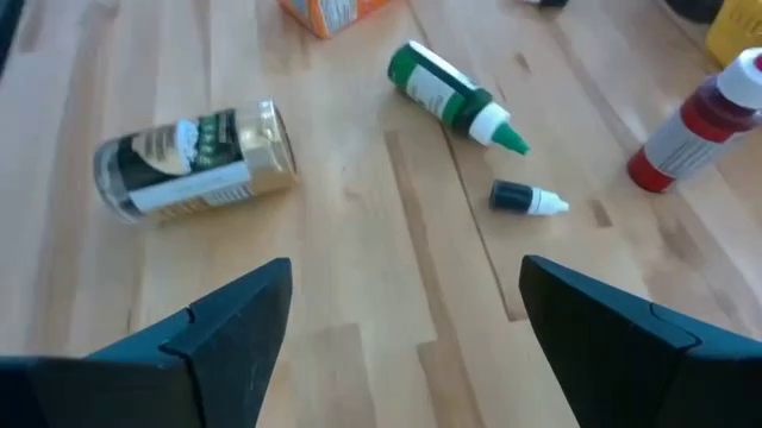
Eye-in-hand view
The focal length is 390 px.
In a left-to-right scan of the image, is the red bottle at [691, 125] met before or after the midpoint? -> after
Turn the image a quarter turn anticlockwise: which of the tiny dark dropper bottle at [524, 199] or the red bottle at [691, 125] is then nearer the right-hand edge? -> the tiny dark dropper bottle
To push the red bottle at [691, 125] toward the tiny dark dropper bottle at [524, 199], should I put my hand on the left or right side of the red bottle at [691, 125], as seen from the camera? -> right
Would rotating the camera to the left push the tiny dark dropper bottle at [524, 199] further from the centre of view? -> yes
